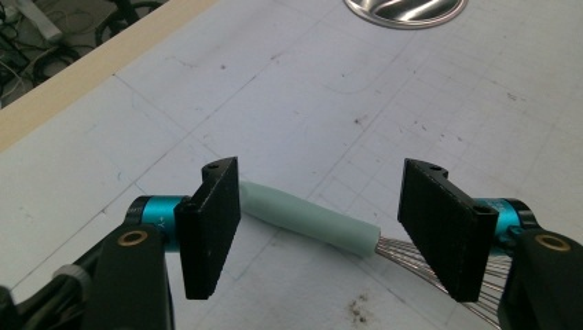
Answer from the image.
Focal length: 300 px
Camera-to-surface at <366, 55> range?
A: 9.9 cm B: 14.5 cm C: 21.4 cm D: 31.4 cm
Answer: D
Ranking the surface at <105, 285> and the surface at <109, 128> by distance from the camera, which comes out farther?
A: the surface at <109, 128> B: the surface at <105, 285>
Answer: A
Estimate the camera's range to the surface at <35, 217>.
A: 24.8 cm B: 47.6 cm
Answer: A
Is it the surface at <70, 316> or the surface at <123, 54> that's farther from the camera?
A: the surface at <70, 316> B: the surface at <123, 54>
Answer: B
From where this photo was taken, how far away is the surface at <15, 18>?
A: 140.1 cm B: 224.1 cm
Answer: A
